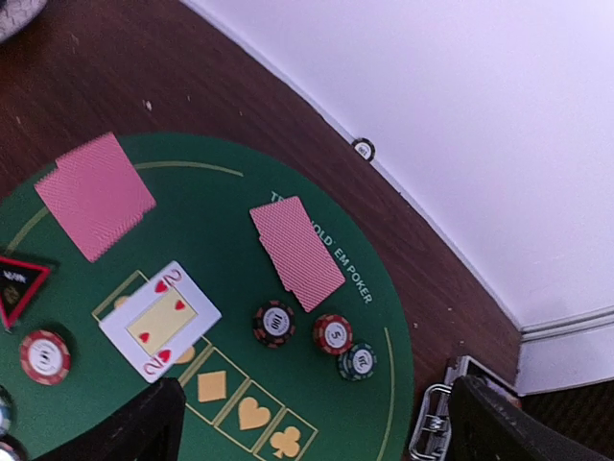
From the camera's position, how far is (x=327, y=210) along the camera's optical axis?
378mm

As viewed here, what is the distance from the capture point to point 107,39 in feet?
0.95

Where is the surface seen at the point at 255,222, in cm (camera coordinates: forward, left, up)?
(32.0, 5.5, 0.6)

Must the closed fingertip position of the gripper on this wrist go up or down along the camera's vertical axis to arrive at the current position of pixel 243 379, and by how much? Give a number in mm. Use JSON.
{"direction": "down", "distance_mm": 79}

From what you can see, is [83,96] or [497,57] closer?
[83,96]

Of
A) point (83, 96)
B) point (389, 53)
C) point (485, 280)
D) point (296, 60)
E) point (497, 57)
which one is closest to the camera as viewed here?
point (83, 96)

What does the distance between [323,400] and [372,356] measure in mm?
76

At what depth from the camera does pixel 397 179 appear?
494 mm

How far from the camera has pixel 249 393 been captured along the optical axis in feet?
0.85

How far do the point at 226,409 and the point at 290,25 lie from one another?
45.4 cm

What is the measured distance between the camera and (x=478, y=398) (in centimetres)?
7.7

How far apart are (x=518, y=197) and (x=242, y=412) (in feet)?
1.48

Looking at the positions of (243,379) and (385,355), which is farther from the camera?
(385,355)

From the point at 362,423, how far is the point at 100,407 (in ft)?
0.84

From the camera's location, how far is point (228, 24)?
15.98 inches

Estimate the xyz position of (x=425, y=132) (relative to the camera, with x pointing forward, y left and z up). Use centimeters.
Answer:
(41.7, -15.7, 13.2)

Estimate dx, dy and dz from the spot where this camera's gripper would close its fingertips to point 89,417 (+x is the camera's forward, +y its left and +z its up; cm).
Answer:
(8.9, 17.3, -9.1)

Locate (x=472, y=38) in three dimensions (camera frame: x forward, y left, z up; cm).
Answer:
(29.8, -18.4, 21.6)

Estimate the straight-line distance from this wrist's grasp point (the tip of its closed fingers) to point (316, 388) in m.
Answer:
0.23

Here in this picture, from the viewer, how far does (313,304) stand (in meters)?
0.32

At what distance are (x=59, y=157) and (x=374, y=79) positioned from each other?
14.90 inches

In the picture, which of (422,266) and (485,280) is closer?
(422,266)

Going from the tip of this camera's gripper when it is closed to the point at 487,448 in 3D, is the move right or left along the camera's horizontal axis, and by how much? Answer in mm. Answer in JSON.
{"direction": "right", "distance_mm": 50}

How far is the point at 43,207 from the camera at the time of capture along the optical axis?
8.31 inches

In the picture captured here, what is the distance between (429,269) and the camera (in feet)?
1.48

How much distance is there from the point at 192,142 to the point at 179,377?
0.737ft

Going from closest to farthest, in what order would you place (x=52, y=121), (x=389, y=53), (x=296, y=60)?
(x=52, y=121), (x=389, y=53), (x=296, y=60)
